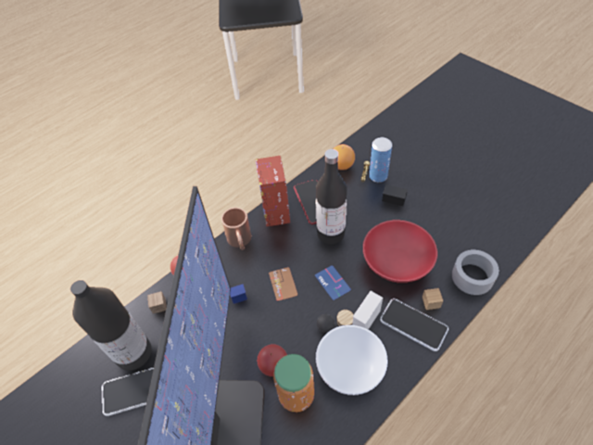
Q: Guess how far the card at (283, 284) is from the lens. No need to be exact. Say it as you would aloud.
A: one hundred twenty-two centimetres
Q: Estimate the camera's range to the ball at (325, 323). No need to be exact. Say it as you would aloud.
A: one hundred eleven centimetres
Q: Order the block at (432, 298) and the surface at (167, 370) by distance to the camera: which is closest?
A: the surface at (167, 370)
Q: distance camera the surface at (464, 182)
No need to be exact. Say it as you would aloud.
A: one hundred thirty-nine centimetres
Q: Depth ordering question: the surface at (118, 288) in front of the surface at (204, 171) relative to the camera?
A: yep
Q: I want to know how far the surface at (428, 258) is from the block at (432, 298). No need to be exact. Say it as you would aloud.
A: twelve centimetres
